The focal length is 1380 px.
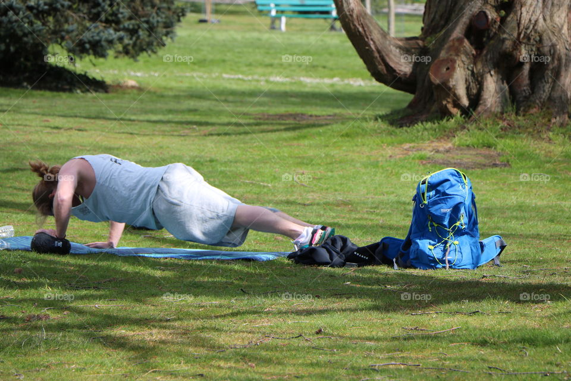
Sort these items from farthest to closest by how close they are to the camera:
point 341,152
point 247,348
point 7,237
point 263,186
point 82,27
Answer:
point 82,27
point 341,152
point 263,186
point 7,237
point 247,348

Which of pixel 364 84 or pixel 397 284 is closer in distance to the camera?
pixel 397 284

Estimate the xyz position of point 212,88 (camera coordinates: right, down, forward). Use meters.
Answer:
(-2.54, -3.50, 47.78)

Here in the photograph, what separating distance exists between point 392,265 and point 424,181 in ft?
2.71

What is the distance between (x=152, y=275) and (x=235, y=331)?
3142 millimetres

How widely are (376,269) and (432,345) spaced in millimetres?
4204

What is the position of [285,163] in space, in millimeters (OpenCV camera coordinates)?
(5, -486, 24875)

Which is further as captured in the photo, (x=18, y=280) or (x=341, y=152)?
(x=341, y=152)

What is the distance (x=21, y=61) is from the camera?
41.2 meters

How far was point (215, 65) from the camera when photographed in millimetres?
59656

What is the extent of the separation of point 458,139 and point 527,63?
1894mm

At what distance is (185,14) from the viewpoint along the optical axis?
44.1m

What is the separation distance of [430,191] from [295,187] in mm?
9012

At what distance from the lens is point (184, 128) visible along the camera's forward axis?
105 ft

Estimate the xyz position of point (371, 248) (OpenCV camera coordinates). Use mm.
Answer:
(789, 532, 12711)

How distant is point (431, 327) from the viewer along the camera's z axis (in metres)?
8.65

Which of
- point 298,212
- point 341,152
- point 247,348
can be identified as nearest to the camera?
point 247,348

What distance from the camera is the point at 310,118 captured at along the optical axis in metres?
35.4

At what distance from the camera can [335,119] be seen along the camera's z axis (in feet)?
111

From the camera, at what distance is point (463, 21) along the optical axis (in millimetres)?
26328

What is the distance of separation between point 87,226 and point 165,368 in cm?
943

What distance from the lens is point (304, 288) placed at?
10.9 meters

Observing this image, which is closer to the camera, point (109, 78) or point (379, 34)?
point (379, 34)
